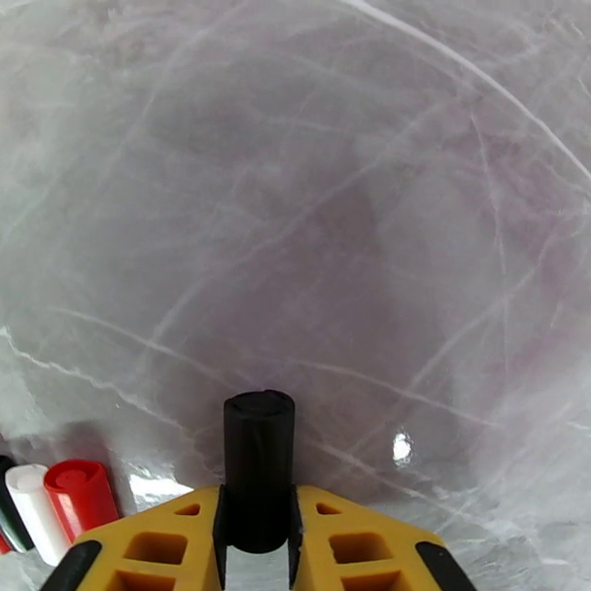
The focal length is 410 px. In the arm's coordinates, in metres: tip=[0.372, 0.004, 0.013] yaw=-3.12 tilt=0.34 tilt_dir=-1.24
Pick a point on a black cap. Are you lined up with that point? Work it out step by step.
Black cap: at (258, 456)
Where the gripper would land: (265, 501)
Offset right in the image ≈ -0.001 m
Offset up in the image ≈ 0.017 m
Image right, in the arm's axes = (cos(yaw), sin(yaw)) = (cos(-3.12), sin(-3.12)) = (-1.000, -0.022)
Image up, in the arm's axes = (-sin(yaw), cos(yaw)) = (0.022, -1.000)
Move = offset right × image right + offset up × image up = -0.001 × (-1.000, -0.022) + 0.017 × (0.022, -1.000) = (0.001, -0.017) m
Target = tip + move = (0.372, 0.004) + (0.001, -0.017) = (0.373, -0.013) m
Length of the move = √(0.001² + (-0.017)²) = 0.017 m
Lined up (within 0.02 m)? 0.017 < 0.02, so yes
